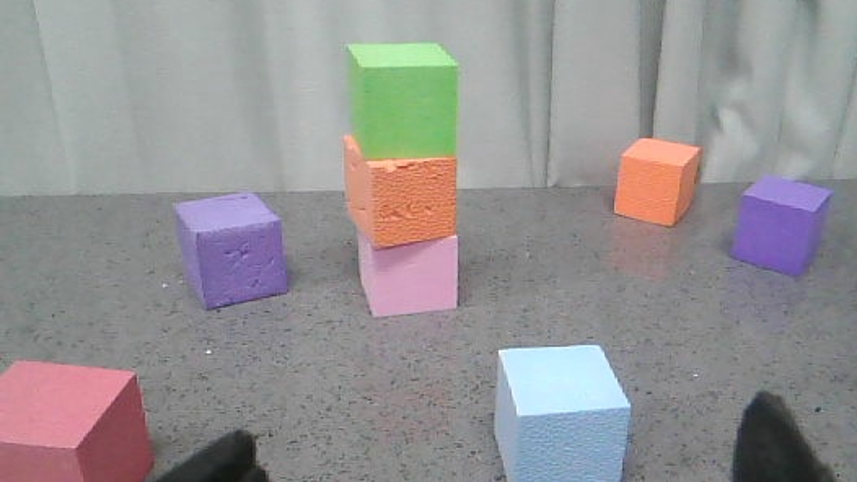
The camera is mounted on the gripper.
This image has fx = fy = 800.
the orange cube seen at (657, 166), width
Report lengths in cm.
7.5
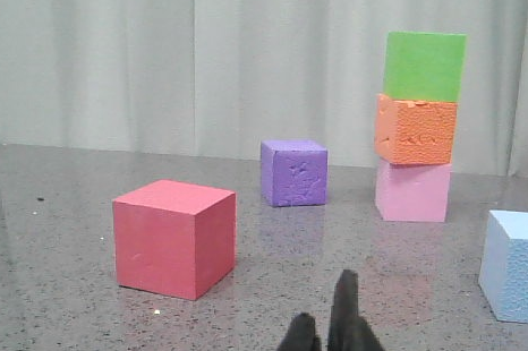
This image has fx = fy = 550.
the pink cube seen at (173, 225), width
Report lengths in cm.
8.0
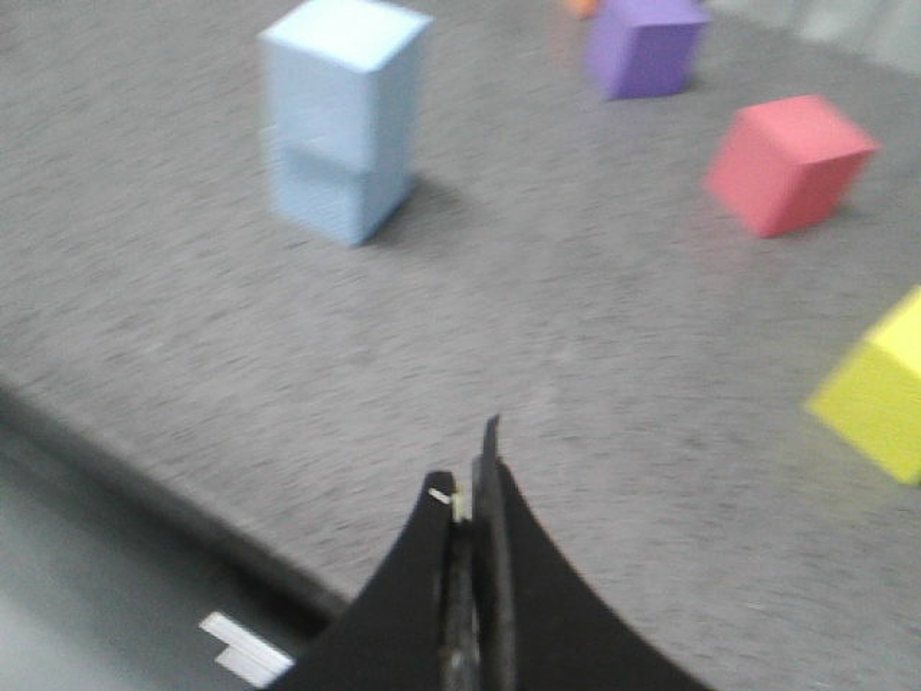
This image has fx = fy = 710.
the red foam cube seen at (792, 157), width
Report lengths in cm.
8.7
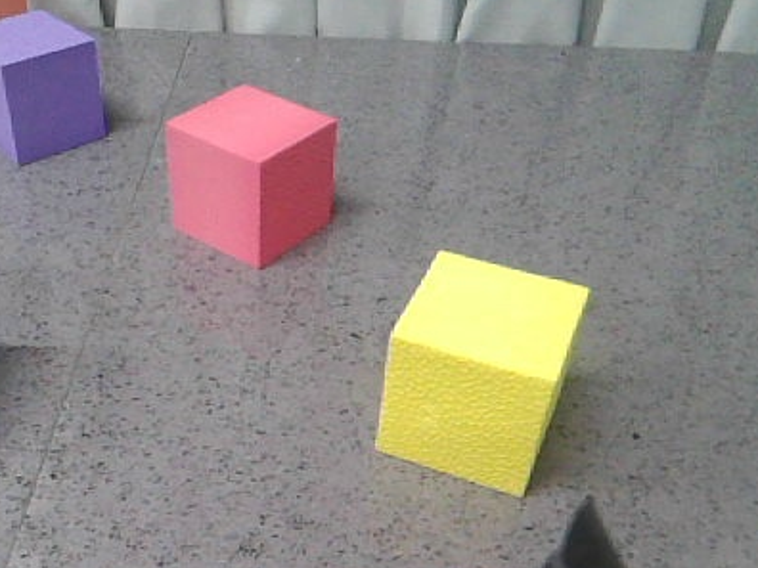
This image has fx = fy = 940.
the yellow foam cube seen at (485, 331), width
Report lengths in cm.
6.1
